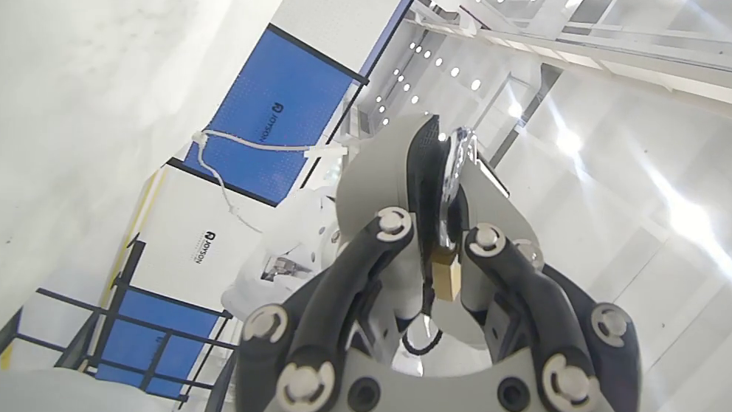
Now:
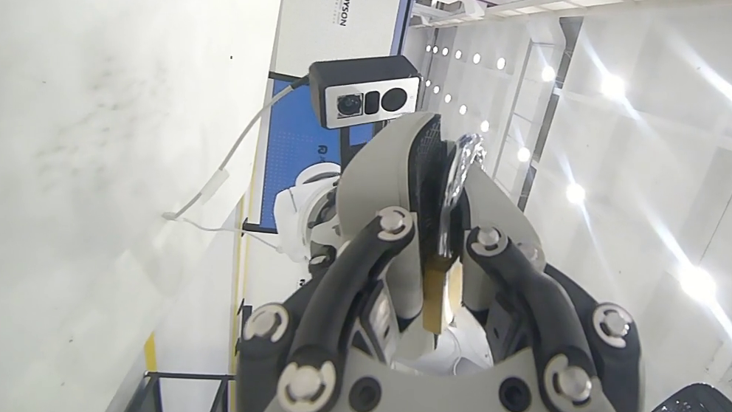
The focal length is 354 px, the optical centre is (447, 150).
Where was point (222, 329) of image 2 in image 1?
[106, 258]
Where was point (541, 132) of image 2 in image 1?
[492, 160]
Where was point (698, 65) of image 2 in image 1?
[646, 148]
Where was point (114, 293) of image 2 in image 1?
[66, 203]
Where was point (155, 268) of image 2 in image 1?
[107, 187]
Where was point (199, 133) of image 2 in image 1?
[198, 62]
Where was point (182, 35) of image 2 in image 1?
out of view
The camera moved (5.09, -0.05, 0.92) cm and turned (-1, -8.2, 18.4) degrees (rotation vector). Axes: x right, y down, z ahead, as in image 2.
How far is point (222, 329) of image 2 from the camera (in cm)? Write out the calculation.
Same point in image 1: (106, 258)
Lens distortion: too large to triangulate
Depth ≈ 339.4 cm
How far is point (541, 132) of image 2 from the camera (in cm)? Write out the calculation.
Same point in image 1: (492, 160)
Lens distortion: small
With the camera's turn undone = (492, 160) rotated by (1, 8.2, -18.4) degrees = (544, 131)
Disparity in x = 544 − 541 = 3 px, too small to triangulate
Depth ≈ 544.3 cm
